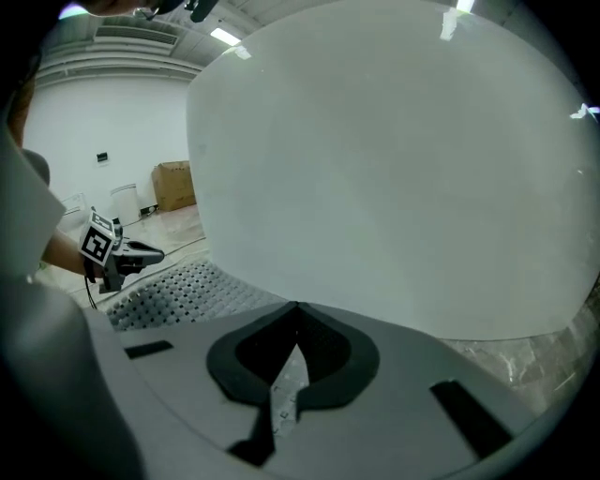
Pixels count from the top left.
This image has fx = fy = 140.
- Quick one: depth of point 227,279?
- about 364 mm
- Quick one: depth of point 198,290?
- about 305 mm
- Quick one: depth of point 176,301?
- about 256 mm
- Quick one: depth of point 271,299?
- about 317 mm
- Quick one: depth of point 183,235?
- about 662 mm
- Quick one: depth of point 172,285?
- about 289 mm
